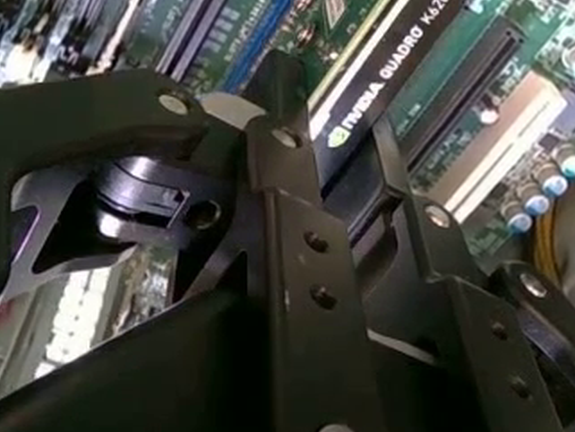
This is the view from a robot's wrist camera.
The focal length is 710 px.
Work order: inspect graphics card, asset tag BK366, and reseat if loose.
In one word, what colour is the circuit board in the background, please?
Green
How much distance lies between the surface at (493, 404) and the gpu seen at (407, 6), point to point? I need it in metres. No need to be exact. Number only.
0.07
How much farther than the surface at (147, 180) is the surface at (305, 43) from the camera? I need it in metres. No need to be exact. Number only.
0.05
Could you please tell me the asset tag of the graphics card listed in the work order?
Asset tag BK366
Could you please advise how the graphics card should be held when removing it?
Gently, by its edges
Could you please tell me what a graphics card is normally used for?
It is used to process and output images to a display.
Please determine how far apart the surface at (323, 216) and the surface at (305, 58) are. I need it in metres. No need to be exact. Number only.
0.06
